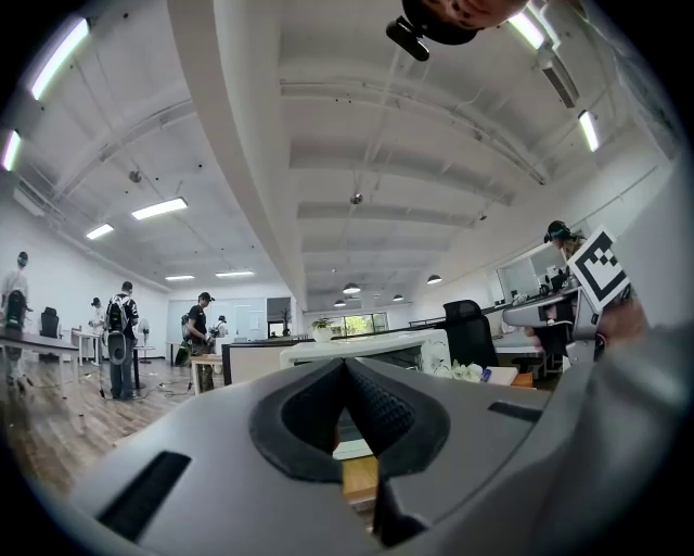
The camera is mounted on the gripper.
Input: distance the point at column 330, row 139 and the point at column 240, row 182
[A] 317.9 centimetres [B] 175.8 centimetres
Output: B
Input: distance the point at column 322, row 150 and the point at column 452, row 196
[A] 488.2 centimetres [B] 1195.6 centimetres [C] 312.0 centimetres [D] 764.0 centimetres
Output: C
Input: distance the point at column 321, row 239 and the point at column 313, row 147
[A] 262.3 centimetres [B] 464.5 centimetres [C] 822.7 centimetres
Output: A
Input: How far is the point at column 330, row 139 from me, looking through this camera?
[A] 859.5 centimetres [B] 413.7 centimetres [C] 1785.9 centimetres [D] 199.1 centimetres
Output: D
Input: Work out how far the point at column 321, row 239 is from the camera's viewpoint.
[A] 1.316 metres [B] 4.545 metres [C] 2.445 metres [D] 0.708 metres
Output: B
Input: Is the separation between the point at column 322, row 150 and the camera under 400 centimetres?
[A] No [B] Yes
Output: B
